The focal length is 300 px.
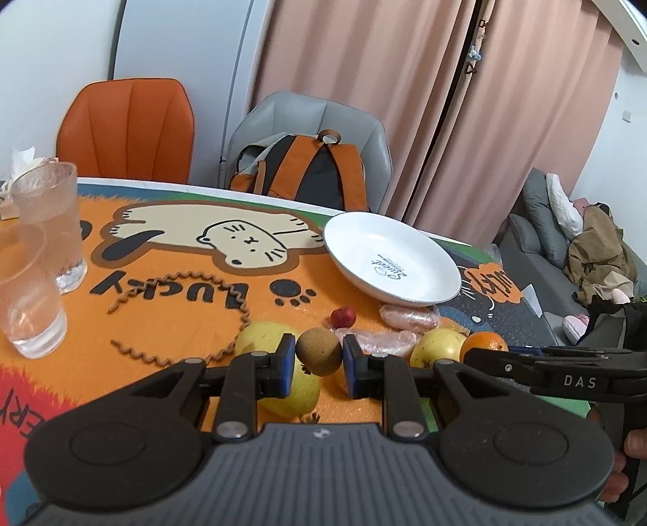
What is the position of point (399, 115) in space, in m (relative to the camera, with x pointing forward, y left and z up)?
(1.421, -0.425, 0.820)

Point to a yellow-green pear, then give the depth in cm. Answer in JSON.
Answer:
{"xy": [301, 394], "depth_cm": 20.2}

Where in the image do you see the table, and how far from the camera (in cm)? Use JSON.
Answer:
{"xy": [170, 308], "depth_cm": 27.9}

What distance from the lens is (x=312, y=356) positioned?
5.07 inches

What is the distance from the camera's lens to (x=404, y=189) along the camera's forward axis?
1.659 m

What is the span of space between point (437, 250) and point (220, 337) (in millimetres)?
350

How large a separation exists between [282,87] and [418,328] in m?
1.399

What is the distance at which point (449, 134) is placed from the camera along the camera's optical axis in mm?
1447

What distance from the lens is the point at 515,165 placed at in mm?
1626

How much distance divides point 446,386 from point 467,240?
215.9 cm

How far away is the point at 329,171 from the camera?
0.763 m

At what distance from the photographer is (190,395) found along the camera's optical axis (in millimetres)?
74

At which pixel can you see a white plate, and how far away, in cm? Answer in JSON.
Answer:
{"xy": [392, 259], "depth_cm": 45.2}

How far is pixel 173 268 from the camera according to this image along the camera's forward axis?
0.324 metres

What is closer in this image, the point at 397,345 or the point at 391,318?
the point at 397,345

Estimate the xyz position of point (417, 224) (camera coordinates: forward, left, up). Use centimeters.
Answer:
(181.8, -61.3, 28.1)

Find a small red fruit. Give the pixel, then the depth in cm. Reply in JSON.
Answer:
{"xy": [344, 317], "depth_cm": 30.9}

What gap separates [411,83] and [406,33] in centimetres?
29.0

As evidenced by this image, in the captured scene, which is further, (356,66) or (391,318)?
(356,66)

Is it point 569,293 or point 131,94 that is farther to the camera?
point 569,293

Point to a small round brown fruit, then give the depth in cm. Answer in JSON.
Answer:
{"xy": [318, 351], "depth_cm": 12.9}

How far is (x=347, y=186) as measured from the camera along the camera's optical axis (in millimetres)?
759
